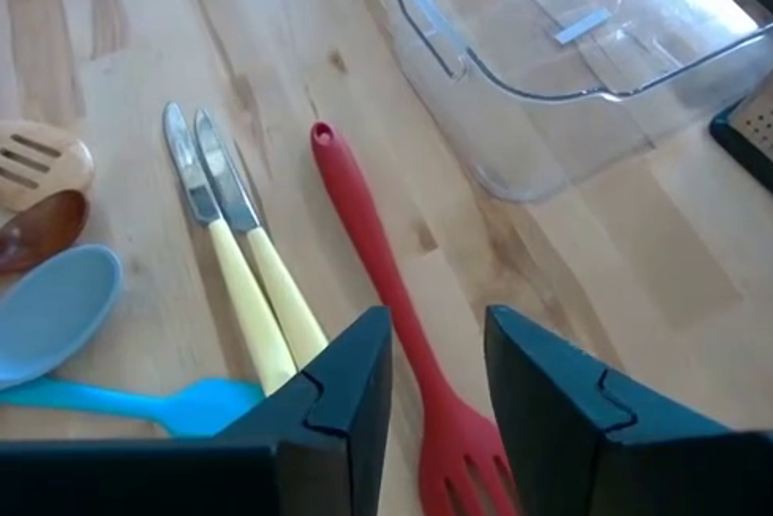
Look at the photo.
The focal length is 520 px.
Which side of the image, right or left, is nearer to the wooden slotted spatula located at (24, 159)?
left
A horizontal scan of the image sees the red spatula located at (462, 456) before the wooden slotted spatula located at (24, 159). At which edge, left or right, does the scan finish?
left
